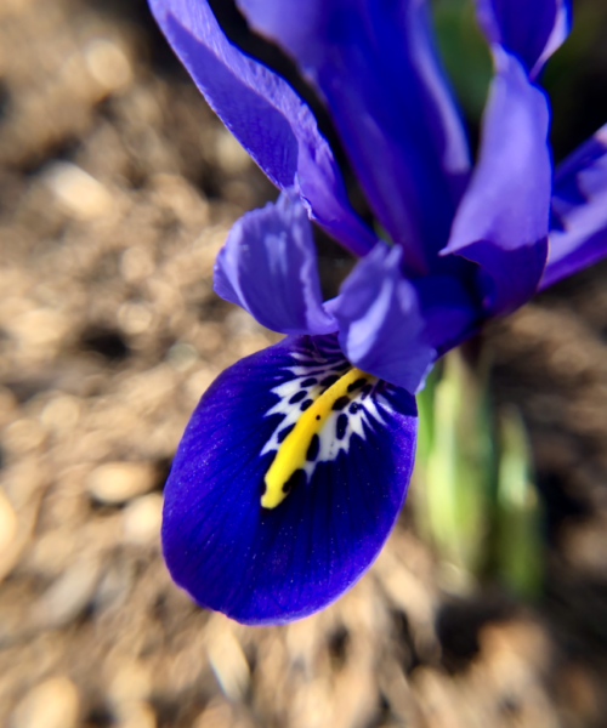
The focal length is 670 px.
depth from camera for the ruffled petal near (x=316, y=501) Depth: 0.054 m.
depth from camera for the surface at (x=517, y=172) Depth: 0.044 m.
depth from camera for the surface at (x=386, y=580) Depth: 0.081 m.
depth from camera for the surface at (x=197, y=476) Depth: 0.053 m.
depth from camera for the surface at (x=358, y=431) Depth: 0.055 m.
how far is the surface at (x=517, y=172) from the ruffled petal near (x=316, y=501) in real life Approximately 0.029 m.
